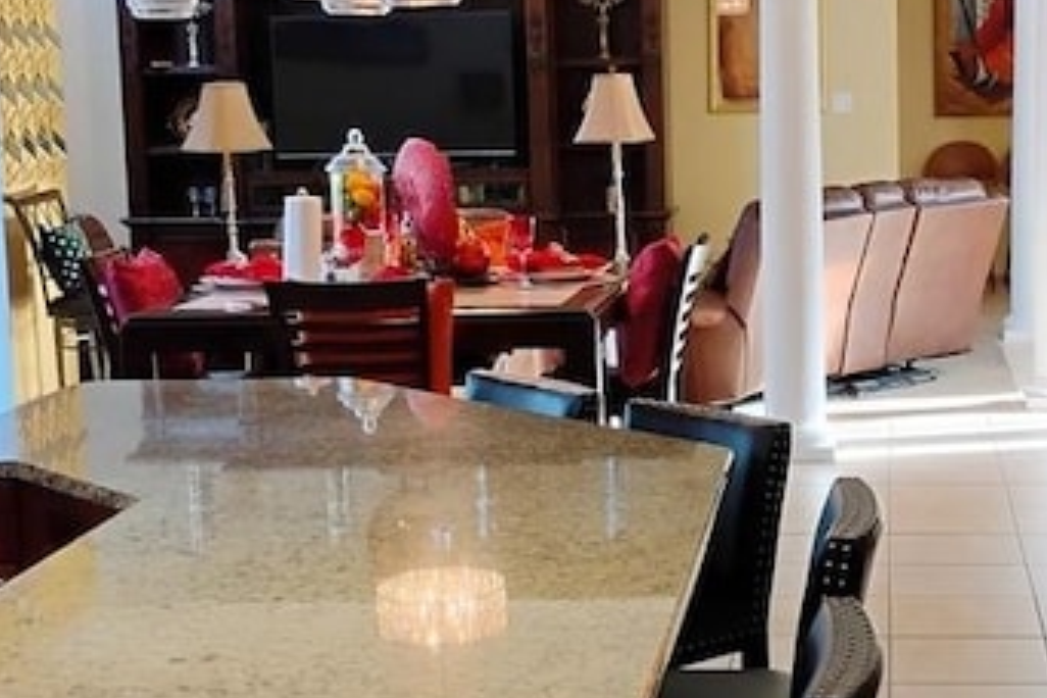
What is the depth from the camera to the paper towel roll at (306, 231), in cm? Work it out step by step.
Edges: (302, 190), (303, 281)
Actual size parallel to the image plane ≈ 28.0 cm
Size in the image = √((303 − 302)² + (281 − 190)²) = 91 px
Focal length ≈ 1990 px
Depth = focal length × actual size / size in the image = 1990 × 28.0 / 91 = 612.3 cm
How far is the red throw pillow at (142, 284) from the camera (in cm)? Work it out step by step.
Edges: (105, 294), (179, 276)
Actual size parallel to the image plane ≈ 25.1 cm
Size in the image = √((179 − 105)² + (294 − 276)²) = 76 px
Depth = focal length × actual size / size in the image = 1990 × 25.1 / 76 = 657.2 cm
